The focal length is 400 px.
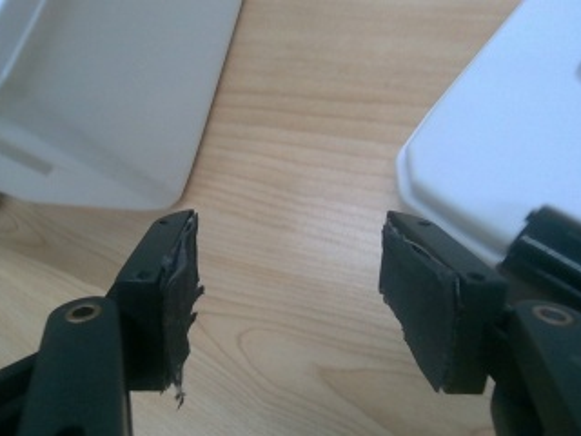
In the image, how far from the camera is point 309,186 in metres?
0.20

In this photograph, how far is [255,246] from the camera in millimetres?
202

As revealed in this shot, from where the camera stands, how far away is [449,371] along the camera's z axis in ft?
0.25

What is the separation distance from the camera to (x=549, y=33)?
156mm

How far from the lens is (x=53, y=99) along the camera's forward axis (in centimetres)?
14.0

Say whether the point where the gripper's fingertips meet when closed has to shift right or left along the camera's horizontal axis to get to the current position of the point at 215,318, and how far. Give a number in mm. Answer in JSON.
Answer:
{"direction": "left", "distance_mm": 37}

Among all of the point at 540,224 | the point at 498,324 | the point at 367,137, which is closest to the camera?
the point at 498,324

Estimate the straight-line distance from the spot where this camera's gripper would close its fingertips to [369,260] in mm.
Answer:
76

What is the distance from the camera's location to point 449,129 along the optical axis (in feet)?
0.51

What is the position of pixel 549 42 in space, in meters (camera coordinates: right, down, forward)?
(0.095, -0.065, 0.154)

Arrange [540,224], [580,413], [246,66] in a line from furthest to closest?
1. [246,66]
2. [540,224]
3. [580,413]

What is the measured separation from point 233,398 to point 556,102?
174 millimetres

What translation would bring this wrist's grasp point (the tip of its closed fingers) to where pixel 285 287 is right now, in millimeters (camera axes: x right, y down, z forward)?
(-1, 27, 75)

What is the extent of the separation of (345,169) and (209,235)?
80 mm

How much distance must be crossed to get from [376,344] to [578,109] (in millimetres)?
111

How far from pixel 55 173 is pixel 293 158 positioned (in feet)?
0.40

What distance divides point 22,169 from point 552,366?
217 mm

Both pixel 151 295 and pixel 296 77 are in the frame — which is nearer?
pixel 151 295

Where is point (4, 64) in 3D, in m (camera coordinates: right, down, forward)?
(-0.094, -0.050, 0.120)

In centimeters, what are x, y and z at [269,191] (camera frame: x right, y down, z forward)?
(-1.2, -1.4, 21.0)

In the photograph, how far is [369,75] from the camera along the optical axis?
21.3 centimetres

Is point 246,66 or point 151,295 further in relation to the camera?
point 246,66

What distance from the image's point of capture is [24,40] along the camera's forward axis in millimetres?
124

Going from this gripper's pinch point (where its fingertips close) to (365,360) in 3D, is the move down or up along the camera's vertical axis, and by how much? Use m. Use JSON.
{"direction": "down", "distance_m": 0.052}

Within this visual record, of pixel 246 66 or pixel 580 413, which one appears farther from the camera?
pixel 246 66

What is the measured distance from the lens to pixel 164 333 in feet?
0.23

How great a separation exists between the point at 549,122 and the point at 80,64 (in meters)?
0.17
